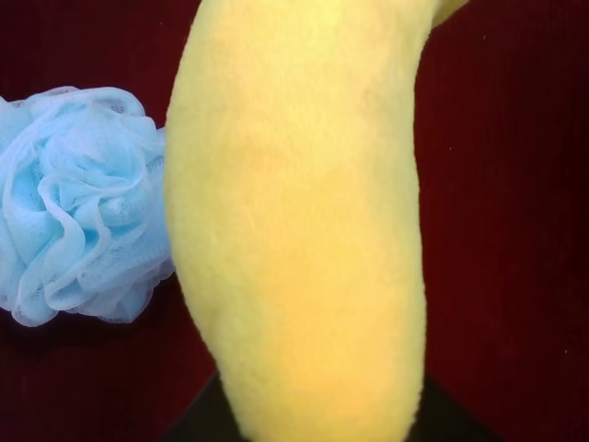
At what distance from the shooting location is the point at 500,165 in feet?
1.162

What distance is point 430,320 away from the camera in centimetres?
34.5

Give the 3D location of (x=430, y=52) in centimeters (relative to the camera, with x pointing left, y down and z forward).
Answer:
(-8.7, -11.1, 37.0)

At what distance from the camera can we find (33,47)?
39.6 cm

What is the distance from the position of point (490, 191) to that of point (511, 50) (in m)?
0.094

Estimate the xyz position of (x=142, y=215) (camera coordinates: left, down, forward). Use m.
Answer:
(0.077, -0.003, 0.278)

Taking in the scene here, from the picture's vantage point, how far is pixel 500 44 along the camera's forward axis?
36.5cm

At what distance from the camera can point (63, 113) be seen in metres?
0.291

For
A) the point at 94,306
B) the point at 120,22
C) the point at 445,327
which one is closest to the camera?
the point at 94,306

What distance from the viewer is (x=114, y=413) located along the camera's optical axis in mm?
357

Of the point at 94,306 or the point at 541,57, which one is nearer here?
the point at 94,306

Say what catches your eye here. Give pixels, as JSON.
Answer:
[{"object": "banana", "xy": [299, 231]}]

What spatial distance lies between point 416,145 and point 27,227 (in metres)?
0.232

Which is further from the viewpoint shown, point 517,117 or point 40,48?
point 40,48

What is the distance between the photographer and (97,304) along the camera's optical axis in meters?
0.295

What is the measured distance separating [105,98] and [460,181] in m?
0.217

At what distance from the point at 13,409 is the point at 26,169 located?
178 mm

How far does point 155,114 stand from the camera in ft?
1.245
